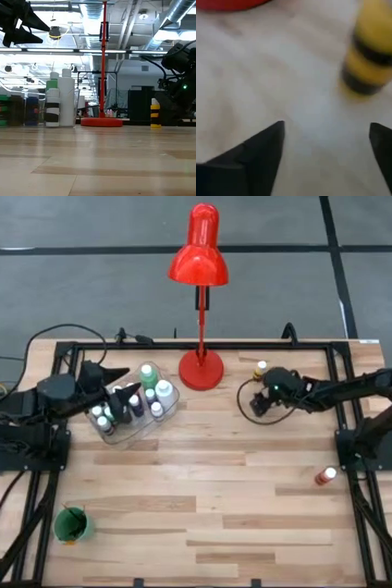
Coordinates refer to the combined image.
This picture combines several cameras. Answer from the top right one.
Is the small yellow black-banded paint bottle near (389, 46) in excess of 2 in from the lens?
Yes.
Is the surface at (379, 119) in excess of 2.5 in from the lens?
Yes.
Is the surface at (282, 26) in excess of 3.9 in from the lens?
Yes.
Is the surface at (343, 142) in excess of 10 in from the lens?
No.
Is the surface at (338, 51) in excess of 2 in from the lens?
Yes.
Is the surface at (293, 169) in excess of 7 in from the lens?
No.
